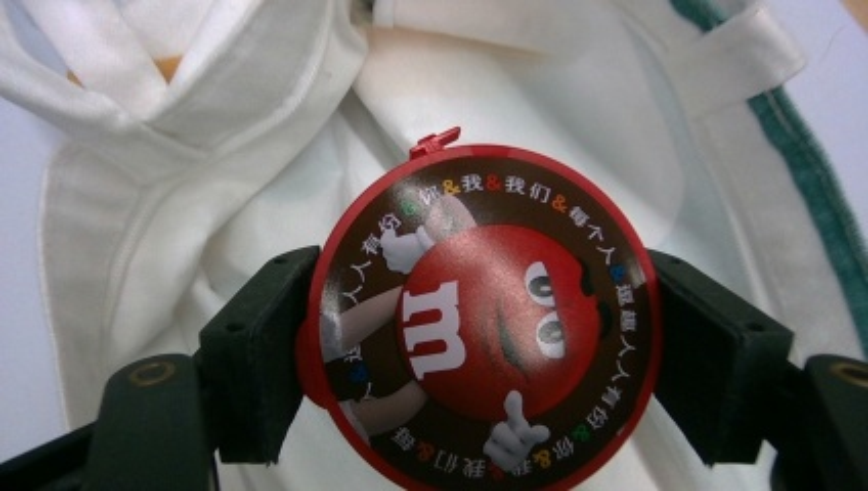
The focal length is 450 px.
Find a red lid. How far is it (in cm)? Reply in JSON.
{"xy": [480, 342], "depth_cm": 7.9}
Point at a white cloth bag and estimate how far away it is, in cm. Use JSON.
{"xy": [211, 168], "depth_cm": 15.3}
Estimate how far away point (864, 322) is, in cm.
14.1
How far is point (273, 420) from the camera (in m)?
0.071
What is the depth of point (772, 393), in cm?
6.7
